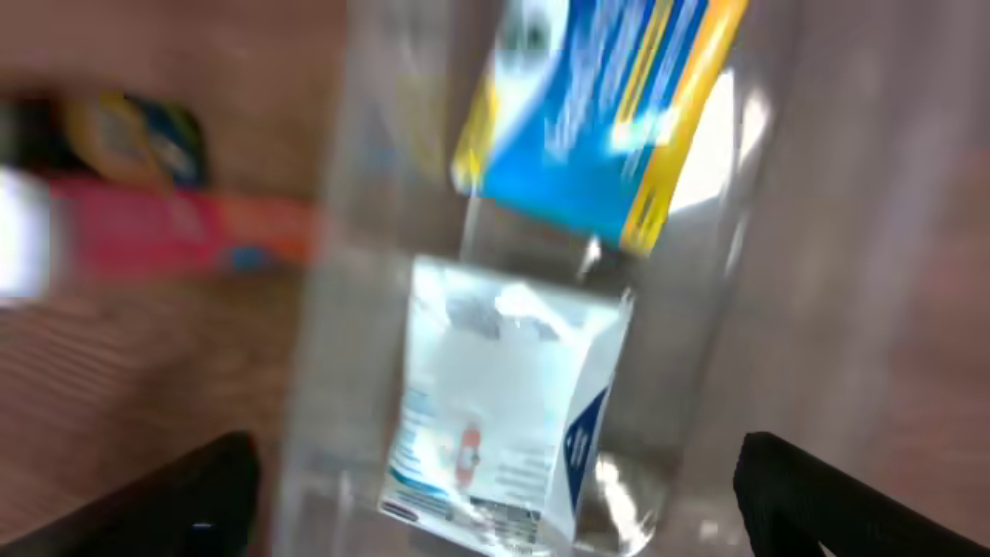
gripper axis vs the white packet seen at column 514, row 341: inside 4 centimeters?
yep
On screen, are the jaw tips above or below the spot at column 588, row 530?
above
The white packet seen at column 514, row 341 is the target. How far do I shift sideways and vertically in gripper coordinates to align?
right 0.8 centimeters, then down 2.1 centimeters
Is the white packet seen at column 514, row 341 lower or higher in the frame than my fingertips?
higher
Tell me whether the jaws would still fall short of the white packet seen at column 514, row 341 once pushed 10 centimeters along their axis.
nope
